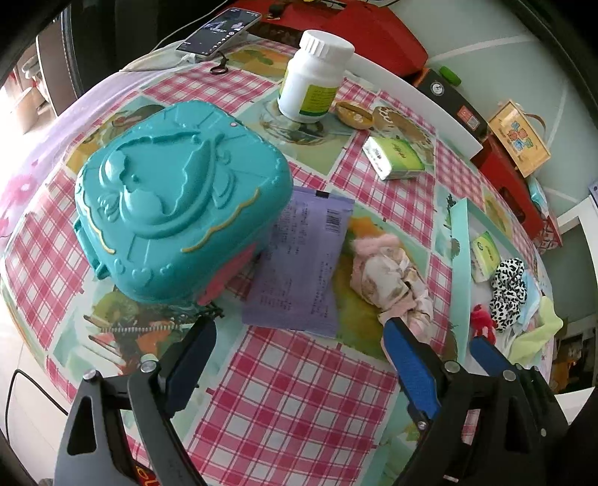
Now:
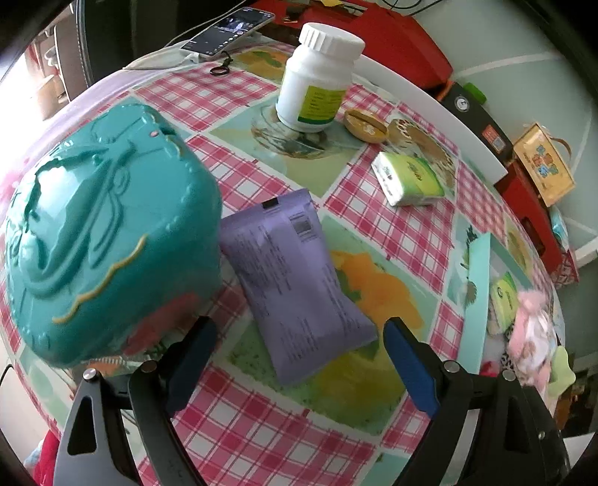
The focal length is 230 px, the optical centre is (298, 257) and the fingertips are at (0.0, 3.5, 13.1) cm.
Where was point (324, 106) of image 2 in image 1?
[322, 101]
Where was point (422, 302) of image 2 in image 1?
[416, 254]
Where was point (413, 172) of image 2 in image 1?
[398, 151]
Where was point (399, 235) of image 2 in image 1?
[390, 203]
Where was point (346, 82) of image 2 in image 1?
[340, 80]
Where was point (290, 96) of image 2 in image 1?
[293, 93]
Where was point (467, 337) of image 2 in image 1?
[456, 284]
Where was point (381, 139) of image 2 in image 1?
[368, 126]
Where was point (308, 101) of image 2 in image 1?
[308, 97]
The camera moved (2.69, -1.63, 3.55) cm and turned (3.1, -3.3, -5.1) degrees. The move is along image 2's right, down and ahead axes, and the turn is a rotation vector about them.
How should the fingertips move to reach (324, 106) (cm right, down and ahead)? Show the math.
In image 1: (322, 101)
Lens distortion: too large to triangulate
Depth by eye ≈ 16.5 cm
Right of the camera ≈ 2.2 cm
Down from the camera ≈ -12.9 cm
From the fingertips = (right, down, depth) - fingertips = (2.2, -12.9, 16.5) - (0.0, 3.5, 13.1) = (2.2, -16.4, 3.4) cm
Would the fingertips close on that exact spot? no
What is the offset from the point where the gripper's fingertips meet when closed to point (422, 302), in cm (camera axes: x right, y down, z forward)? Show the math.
In image 1: (416, 254)
Lens distortion: too large to triangulate
Depth by eye ≈ 15.6 cm
Right of the camera ≈ 9.6 cm
Down from the camera ≈ 3.5 cm
From the fingertips = (right, down, depth) - fingertips = (9.6, 3.5, 15.6) - (0.0, 3.5, 13.1) = (9.6, 0.0, 2.5) cm
Would the fingertips close on that exact spot? no
